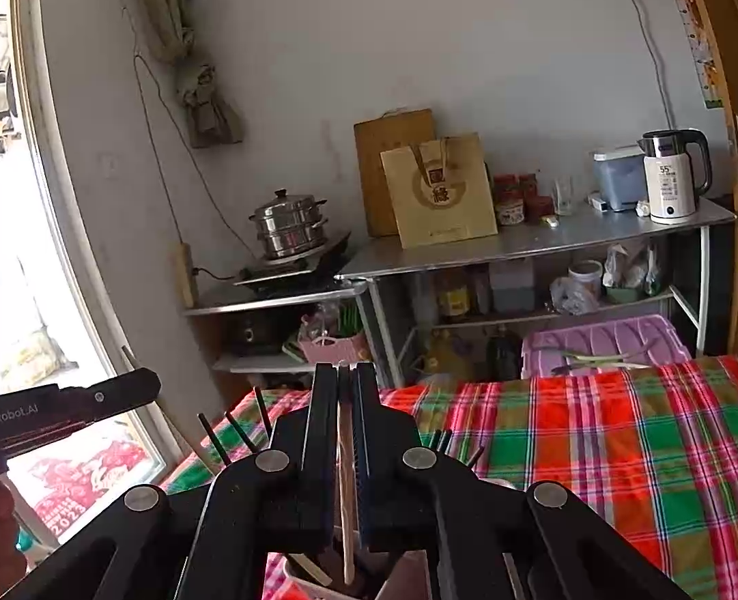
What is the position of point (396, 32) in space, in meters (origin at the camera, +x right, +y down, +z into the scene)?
(0.118, -0.982, 1.325)

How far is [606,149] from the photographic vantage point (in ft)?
4.085

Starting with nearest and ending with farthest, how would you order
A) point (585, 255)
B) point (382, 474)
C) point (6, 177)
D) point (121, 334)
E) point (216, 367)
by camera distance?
point (382, 474) → point (121, 334) → point (585, 255) → point (216, 367) → point (6, 177)

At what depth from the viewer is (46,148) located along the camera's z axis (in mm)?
1018

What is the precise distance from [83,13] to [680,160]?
1.960 metres

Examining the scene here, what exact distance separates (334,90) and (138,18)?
2.868 ft

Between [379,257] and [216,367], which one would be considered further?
[216,367]

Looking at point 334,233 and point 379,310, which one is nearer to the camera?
point 379,310

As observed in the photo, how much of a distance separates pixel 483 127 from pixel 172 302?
1293 millimetres

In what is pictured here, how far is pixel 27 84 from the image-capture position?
913 mm

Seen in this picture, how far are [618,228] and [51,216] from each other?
1744mm

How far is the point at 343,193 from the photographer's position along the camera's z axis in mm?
1632

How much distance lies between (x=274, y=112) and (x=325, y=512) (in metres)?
1.750

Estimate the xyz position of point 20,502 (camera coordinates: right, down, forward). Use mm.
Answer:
(-1018, 638, 817)

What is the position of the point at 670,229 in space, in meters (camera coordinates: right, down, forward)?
(0.785, -0.165, 0.869)

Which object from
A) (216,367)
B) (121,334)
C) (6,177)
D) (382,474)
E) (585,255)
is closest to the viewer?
(382,474)

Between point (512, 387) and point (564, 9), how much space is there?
4.401ft

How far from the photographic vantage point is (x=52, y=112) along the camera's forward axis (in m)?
0.970

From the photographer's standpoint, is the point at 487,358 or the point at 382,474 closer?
the point at 382,474

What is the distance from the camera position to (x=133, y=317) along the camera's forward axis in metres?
1.270

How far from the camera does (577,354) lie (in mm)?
1205

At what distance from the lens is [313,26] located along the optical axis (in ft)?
4.571

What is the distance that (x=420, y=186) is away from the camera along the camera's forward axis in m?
1.249
